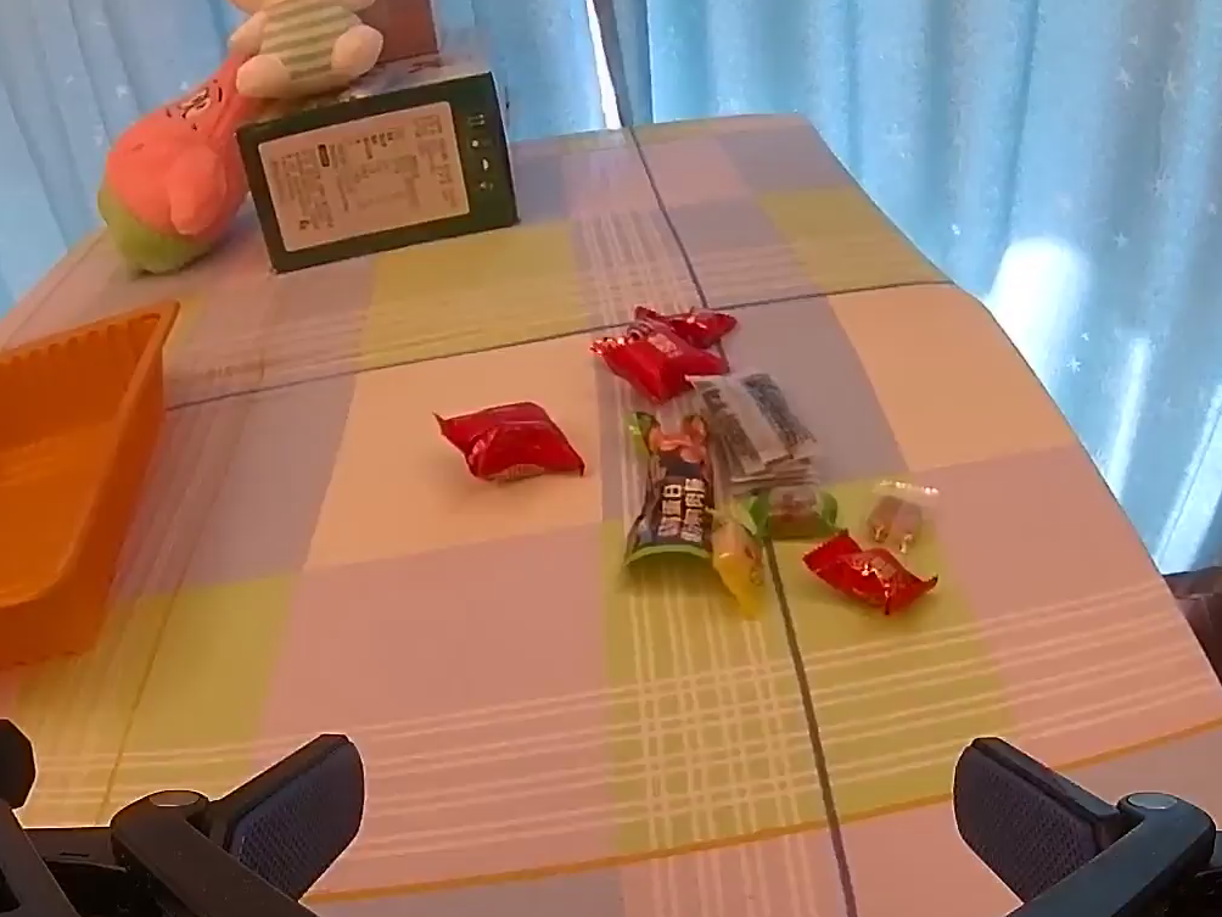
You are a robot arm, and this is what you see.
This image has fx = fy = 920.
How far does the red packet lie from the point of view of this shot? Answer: About 43.8 cm
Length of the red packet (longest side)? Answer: About 5.6 cm
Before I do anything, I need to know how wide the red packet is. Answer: About 3.7 cm
